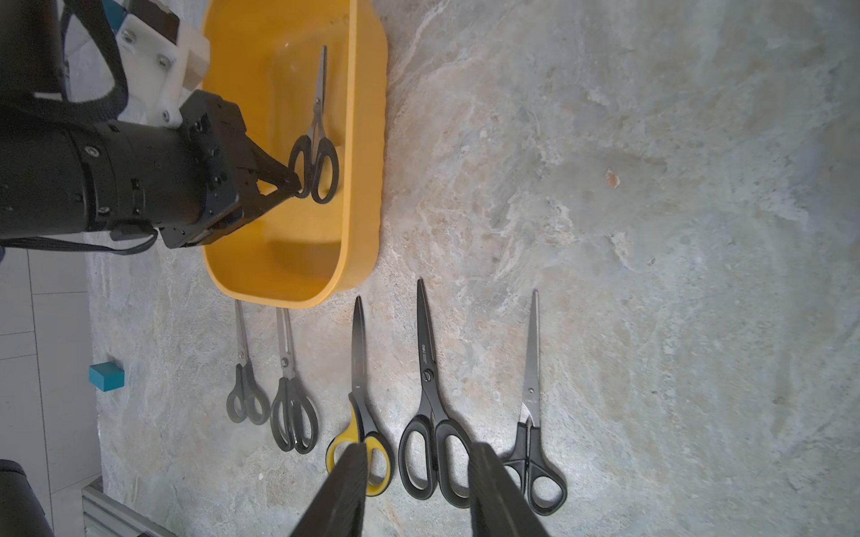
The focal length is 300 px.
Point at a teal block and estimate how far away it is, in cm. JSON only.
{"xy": [107, 375], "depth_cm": 48.1}
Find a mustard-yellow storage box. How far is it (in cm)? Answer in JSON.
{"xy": [367, 140], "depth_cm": 22.5}
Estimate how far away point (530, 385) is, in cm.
22.3
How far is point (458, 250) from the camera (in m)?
0.244
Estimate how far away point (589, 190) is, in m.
0.203
